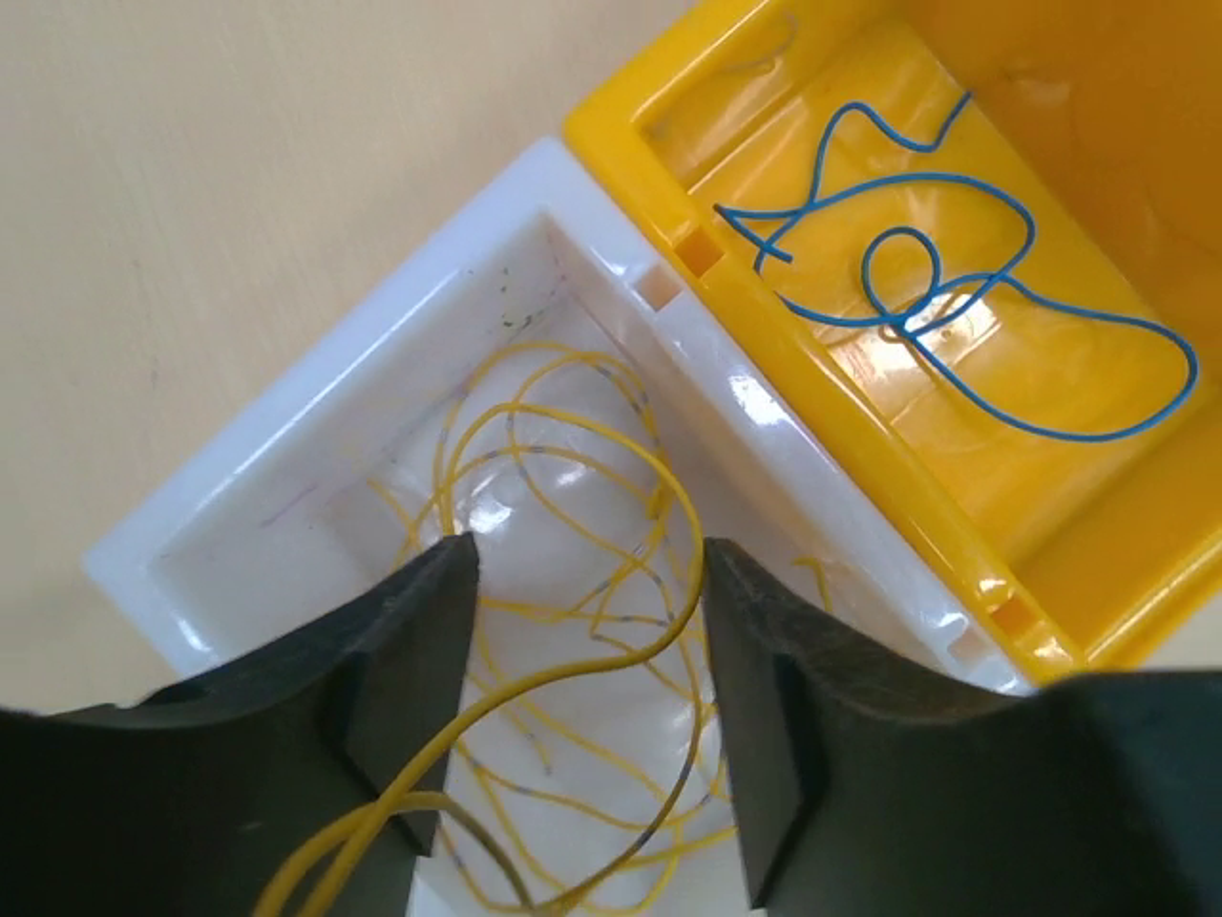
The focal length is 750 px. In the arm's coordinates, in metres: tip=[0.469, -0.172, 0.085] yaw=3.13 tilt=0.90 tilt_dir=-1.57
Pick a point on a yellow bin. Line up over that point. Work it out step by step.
Yellow bin: at (1079, 545)
Where the gripper would land: (598, 529)
Error right in the image ≈ 0.129 m
Error up in the image ≈ -0.005 m
Image right, in the arm's axes = (cos(yaw), sin(yaw)) = (cos(3.13), sin(3.13)) = (-1.000, 0.012)
Image up, in the arm's axes = (-sin(yaw), cos(yaw)) = (-0.012, -1.000)
Move = error right * image right + error up * image up = 0.129 * (-1.000, 0.012) + (-0.005) * (-0.012, -1.000) = (-0.129, 0.007) m
New position = tip + move = (0.469, -0.172) + (-0.129, 0.007) = (0.340, -0.165) m
Length of the move = sqrt((-0.129)^2 + 0.007^2) = 0.129 m
Lined up before moving (within 0.02 m)? 0.129 >= 0.02, so no
